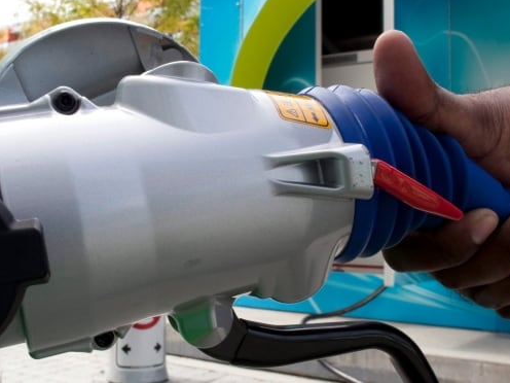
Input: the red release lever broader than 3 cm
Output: No.
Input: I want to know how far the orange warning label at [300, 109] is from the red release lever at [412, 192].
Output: 8.2 cm.
